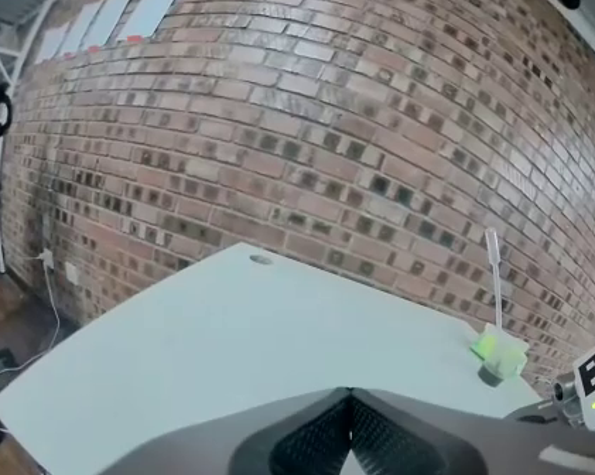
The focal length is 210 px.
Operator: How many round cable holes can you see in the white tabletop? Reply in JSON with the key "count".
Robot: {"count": 1}
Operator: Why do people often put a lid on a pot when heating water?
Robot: A lid traps heat, so the water boils faster.
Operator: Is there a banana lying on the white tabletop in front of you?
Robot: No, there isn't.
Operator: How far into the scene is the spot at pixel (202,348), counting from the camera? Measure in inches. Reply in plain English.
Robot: The depth of the spot at pixel (202,348) is 8.3 inches.
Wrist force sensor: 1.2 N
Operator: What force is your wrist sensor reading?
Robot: 1.2 N
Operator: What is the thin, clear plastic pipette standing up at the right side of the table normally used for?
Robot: Transferring small amounts of liquid
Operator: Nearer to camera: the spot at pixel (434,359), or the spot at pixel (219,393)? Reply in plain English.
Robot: Between the spot at pixel (434,359) and the spot at pixel (219,393), the one that comes first in depth is the spot at pixel (219,393).
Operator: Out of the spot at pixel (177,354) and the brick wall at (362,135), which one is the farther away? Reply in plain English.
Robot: Comparing the spot at pixel (177,354) with the brick wall at (362,135), the object at greater depth is the brick wall at (362,135).
